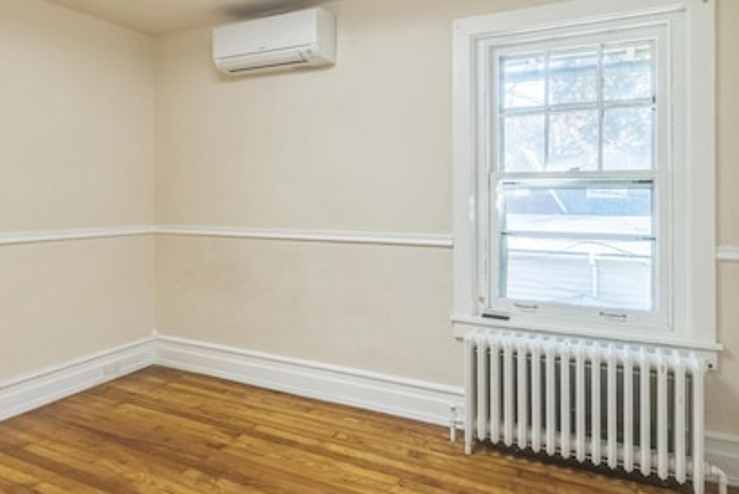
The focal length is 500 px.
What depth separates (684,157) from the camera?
2.27 meters

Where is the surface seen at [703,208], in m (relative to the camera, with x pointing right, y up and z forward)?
(1.49, 0.17, 2.23)

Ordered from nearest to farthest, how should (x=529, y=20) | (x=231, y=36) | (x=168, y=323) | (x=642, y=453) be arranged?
(x=642, y=453) < (x=529, y=20) < (x=231, y=36) < (x=168, y=323)

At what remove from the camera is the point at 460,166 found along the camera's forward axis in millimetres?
2713

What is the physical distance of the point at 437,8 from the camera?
2.79 meters

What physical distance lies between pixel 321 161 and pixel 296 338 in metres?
1.16

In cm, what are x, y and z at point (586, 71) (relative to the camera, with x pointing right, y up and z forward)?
(107, 86, 249)

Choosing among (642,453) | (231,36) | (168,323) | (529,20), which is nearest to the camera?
(642,453)

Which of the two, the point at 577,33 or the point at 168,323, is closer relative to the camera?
the point at 577,33

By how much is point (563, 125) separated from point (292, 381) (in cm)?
224

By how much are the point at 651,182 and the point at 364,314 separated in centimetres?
168

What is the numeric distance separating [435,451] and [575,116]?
1.82m

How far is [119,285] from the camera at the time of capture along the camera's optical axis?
3.62m

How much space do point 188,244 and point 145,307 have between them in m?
0.61

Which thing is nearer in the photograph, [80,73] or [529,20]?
[529,20]

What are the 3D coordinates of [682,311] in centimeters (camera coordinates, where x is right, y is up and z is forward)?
(145, -30, 230)

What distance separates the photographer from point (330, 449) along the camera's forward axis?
2.53 metres

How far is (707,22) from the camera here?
7.23 feet

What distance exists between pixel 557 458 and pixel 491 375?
0.52m

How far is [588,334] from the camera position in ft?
7.96

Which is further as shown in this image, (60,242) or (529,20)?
(60,242)

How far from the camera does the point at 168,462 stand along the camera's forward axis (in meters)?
2.40

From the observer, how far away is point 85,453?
249 cm
